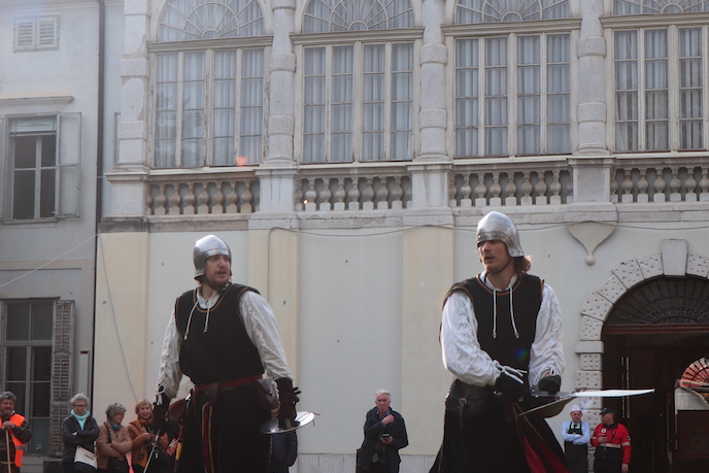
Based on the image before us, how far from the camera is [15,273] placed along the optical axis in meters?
24.0

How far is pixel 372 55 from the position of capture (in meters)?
21.3

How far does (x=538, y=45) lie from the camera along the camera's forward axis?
20610mm

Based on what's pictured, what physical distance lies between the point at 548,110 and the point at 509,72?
0.88 m

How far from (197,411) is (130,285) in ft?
45.2

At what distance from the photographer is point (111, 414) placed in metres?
15.5

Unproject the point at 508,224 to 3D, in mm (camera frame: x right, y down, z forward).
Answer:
(845, -68, 7094)

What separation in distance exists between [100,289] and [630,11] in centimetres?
964

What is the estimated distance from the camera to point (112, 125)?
78.0 feet

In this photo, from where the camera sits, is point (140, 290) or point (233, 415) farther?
point (140, 290)

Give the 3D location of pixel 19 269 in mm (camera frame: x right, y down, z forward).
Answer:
(-6148, 606, 23947)

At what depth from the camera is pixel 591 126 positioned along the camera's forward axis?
1997 cm

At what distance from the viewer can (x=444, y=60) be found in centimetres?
2077

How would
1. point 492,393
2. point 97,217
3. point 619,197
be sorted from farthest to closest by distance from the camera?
1. point 97,217
2. point 619,197
3. point 492,393

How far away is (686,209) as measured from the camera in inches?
770

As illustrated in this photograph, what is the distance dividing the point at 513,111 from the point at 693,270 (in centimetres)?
376

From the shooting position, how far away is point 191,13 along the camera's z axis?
22.0 m

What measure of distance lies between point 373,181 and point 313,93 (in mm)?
1822

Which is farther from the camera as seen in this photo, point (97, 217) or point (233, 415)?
point (97, 217)

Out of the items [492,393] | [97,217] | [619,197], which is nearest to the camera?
[492,393]

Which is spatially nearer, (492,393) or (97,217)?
(492,393)

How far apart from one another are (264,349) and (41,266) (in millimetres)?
16890

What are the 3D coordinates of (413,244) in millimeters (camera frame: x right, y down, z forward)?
(930, 130, 20326)
